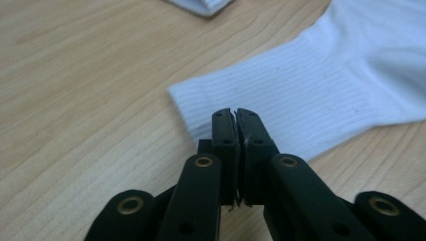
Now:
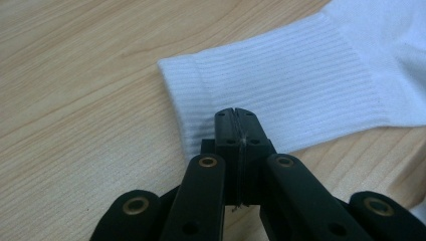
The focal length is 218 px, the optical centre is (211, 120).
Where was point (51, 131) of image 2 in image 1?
[106, 17]
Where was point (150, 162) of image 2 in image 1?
[179, 30]
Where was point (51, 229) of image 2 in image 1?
[113, 67]
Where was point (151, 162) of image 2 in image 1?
[180, 30]
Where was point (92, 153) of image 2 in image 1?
[137, 27]
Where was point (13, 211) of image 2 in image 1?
[85, 59]
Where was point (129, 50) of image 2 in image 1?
out of view
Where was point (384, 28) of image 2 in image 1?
out of view
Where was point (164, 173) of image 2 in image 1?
[190, 35]
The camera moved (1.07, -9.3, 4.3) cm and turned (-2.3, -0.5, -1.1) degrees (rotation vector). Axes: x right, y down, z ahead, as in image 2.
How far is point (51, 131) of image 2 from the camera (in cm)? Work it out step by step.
In image 1: (106, 17)
Lens distortion: small
Corrected for the turn = (106, 17) rotated by (2.3, 0.5, 1.1) degrees = (108, 5)
Shift in y = 5 - 131 = -126 px
Pixels from centre = 5 - 120 = -115 px
Depth = (focal length * move down - pixels from centre * move ahead) / shift = (218 * (-9.3) - (-115) * 4.3) / (-126) = (-2027.4 - (-494.5)) / (-126) = -1532.9 / (-126) = 12.2 cm
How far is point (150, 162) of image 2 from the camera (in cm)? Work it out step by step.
In image 1: (179, 30)
Lens distortion: small
Corrected for the turn = (179, 30) rotated by (2.3, 0.5, 1.1) degrees = (182, 19)
Shift in y = 19 - 162 = -143 px
Pixels from centre = 19 - 120 = -101 px
Depth = (focal length * move down - pixels from centre * move ahead) / shift = (218 * (-9.3) - (-101) * 4.3) / (-143) = (-2027.4 - (-434.3)) / (-143) = -1593.1 / (-143) = 11.1 cm
